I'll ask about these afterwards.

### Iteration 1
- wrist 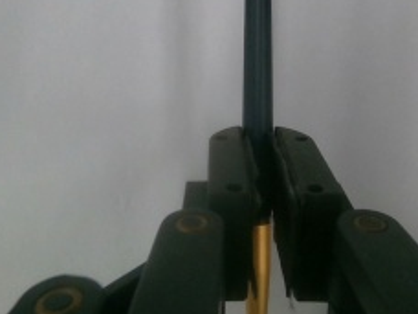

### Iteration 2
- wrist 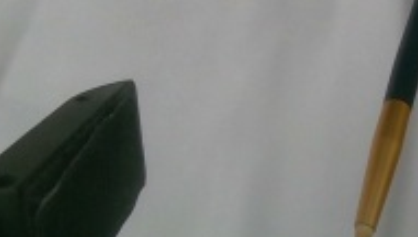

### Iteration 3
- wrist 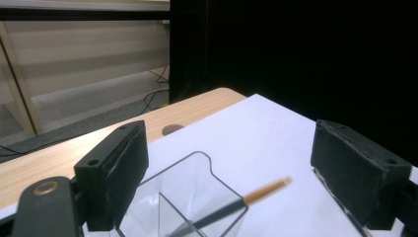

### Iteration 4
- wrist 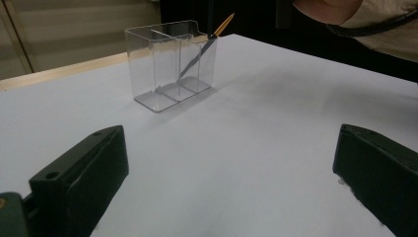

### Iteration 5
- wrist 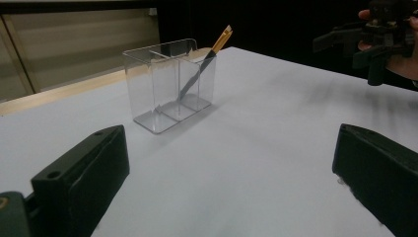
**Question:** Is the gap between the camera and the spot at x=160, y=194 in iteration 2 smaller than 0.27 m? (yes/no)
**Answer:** yes

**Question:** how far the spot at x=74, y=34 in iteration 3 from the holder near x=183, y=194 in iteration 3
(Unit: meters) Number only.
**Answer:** 1.307

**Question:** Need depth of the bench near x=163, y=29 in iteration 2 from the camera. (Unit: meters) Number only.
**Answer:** 0.232

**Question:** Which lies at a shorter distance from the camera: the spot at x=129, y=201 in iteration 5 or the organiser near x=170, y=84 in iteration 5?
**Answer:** spot at x=129, y=201 in iteration 5

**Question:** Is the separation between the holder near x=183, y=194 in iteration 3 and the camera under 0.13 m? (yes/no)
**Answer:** no

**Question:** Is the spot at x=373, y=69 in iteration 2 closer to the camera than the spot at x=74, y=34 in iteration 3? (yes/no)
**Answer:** yes

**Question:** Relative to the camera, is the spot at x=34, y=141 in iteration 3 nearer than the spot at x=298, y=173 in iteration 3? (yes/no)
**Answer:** no

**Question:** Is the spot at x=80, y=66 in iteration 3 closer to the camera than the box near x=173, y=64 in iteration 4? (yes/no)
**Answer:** no

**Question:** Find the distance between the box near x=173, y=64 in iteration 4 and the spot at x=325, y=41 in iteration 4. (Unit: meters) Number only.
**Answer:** 0.960

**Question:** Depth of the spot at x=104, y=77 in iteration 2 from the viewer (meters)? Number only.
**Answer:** 0.226

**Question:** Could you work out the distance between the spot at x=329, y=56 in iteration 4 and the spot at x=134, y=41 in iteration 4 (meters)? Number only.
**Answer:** 1.005

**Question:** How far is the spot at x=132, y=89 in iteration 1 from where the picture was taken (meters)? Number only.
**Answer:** 0.134

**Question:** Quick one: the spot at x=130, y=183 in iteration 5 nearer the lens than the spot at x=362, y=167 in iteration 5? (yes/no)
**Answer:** no

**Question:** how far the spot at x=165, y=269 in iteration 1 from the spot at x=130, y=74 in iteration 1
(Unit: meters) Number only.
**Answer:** 0.087

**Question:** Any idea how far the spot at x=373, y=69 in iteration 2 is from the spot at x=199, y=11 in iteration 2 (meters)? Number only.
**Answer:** 0.089

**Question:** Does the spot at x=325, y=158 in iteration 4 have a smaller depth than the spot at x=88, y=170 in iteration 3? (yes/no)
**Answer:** no

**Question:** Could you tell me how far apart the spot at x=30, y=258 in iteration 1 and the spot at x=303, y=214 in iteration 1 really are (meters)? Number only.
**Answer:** 0.100

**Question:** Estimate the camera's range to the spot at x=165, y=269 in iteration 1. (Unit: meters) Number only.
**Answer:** 0.062

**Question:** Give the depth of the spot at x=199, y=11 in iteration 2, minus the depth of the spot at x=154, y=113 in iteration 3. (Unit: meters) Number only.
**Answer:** -0.205

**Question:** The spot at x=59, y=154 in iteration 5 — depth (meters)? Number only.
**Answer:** 0.248

